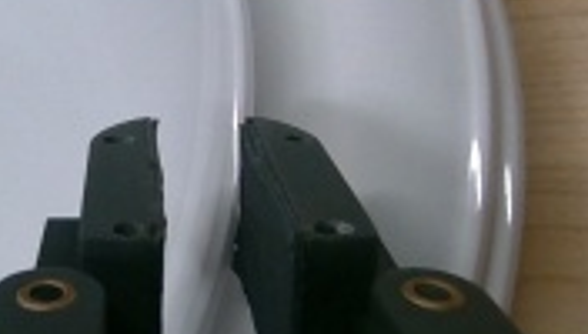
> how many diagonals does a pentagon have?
a pentagon has five diagonals.
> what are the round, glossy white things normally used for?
they're plates, normally used for serving and eating food.
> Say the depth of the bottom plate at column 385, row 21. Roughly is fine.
about 10 cm
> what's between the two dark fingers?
the rim of a white plate
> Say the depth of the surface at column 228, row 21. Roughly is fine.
about 11 cm
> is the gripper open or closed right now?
partly open
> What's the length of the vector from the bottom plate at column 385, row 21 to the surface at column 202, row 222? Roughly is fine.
about 4 cm
